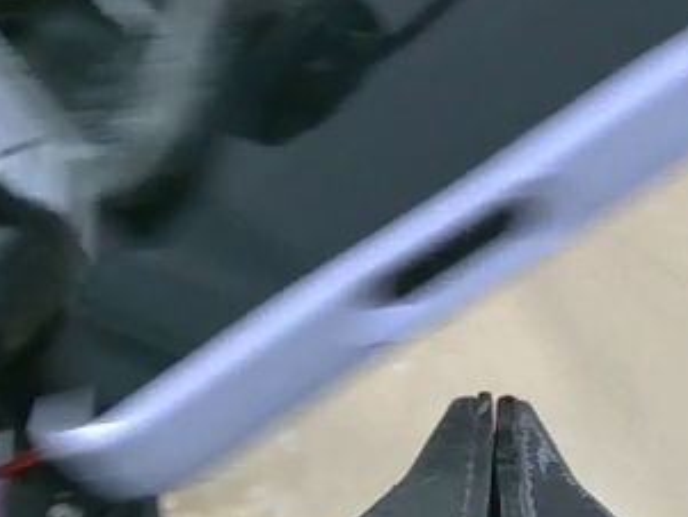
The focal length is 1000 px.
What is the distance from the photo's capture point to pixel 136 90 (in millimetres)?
156

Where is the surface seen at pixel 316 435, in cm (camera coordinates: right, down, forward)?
(-1.3, 9.6, 54.1)

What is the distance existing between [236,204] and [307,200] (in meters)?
0.014

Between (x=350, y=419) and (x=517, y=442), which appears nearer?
(x=517, y=442)

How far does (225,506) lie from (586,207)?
45.6 centimetres

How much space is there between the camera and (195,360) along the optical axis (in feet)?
0.356

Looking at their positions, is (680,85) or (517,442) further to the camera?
(517,442)

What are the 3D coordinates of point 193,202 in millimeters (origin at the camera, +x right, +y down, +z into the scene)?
(-20, -7, 140)

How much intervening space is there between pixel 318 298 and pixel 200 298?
1.9cm

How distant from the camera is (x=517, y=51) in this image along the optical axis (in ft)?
0.365

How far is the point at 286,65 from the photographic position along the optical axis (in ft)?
0.554

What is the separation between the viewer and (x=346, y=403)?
0.550m

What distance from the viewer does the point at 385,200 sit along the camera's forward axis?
0.354 feet

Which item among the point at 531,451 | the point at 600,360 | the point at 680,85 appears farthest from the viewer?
the point at 600,360

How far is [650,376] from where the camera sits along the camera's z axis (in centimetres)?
49.4

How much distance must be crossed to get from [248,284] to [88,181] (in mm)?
42

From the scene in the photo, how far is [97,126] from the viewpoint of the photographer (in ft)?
0.504

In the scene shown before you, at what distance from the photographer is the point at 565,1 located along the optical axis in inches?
4.44

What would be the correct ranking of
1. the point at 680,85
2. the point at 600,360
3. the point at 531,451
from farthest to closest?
the point at 600,360
the point at 531,451
the point at 680,85

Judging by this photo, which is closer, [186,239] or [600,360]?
[186,239]

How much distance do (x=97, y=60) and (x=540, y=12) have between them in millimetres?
84

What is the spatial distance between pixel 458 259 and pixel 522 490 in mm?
25

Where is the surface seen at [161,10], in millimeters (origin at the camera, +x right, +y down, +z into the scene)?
(-29, -41, 172)
